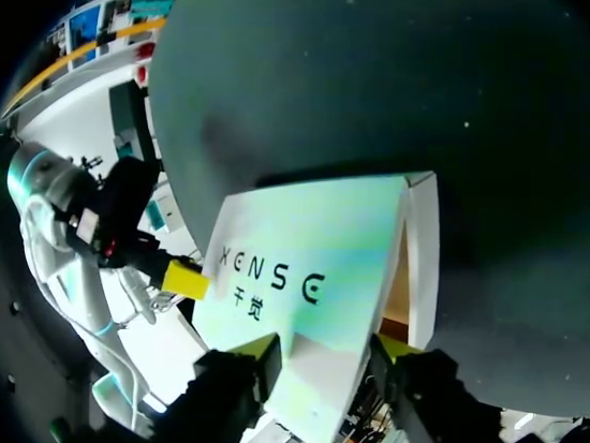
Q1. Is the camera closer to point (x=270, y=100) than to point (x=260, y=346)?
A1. Nope.

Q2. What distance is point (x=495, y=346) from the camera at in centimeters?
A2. About 10.6 cm.

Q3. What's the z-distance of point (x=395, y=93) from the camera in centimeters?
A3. About 10.8 cm.

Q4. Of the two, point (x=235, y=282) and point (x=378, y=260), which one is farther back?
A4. Point (x=235, y=282).

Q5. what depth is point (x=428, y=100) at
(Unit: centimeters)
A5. About 9.5 cm.

